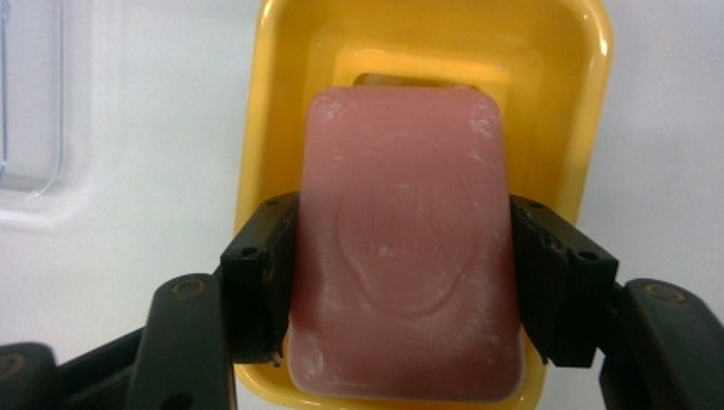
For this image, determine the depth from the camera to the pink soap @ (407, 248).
8.4 cm
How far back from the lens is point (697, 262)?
12.8 cm
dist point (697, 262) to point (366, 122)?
12.9 cm
